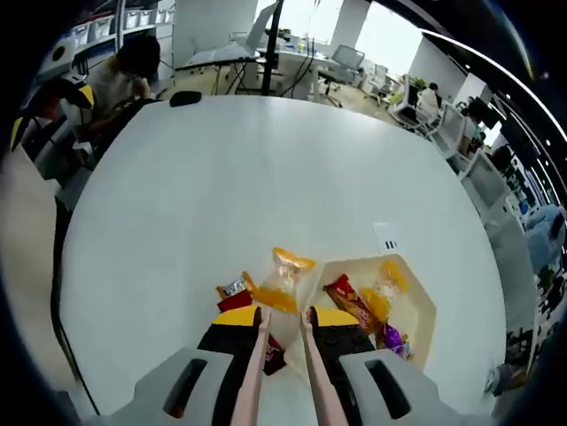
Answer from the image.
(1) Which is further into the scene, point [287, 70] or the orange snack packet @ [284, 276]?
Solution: point [287, 70]
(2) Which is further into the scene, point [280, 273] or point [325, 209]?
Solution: point [325, 209]
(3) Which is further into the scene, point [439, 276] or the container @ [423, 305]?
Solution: point [439, 276]
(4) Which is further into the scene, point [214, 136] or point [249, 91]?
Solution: point [249, 91]
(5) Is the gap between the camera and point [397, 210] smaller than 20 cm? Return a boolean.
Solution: false
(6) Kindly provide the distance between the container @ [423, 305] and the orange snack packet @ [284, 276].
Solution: 20.8 cm
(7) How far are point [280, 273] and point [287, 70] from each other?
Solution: 252.4 cm
